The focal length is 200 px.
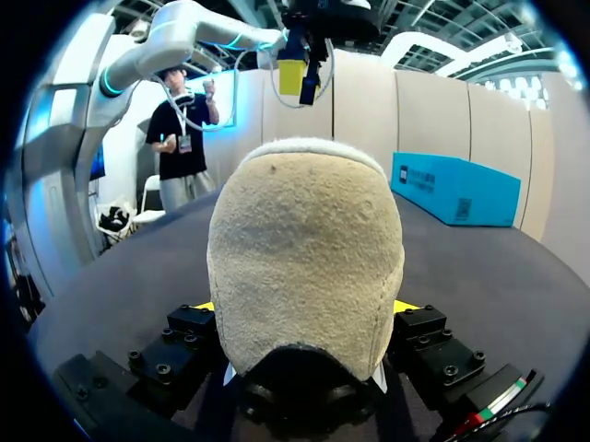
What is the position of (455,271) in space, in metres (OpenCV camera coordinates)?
(0.183, 0.055, 0.184)

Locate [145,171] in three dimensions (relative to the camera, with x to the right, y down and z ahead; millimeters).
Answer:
(-2289, -776, 1932)

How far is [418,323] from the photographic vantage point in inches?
2.51

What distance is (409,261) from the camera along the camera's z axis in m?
0.21

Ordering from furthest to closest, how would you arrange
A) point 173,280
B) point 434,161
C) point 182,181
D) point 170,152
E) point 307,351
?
point 182,181, point 170,152, point 434,161, point 173,280, point 307,351

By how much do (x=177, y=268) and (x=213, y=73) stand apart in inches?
86.10

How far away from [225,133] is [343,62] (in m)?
1.36

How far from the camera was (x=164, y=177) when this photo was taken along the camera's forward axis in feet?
3.34

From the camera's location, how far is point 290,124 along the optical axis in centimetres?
164.1

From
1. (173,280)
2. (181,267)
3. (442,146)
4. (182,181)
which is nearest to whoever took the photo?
(173,280)

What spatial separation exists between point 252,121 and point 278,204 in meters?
2.07

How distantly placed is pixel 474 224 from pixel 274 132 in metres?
1.84

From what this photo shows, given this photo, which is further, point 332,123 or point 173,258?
point 332,123

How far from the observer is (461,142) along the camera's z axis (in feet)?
4.39

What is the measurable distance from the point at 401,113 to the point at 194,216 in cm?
199.3

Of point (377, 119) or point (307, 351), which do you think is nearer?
point (307, 351)

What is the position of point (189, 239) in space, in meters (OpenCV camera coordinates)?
(-0.185, 0.021, 0.262)

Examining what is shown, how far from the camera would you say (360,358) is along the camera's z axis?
5.2 centimetres

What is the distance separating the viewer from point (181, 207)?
1.413 feet

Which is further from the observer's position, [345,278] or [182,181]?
[182,181]

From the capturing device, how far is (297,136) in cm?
165.3

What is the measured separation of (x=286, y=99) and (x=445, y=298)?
1.91 metres

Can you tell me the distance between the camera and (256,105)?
166.2 cm
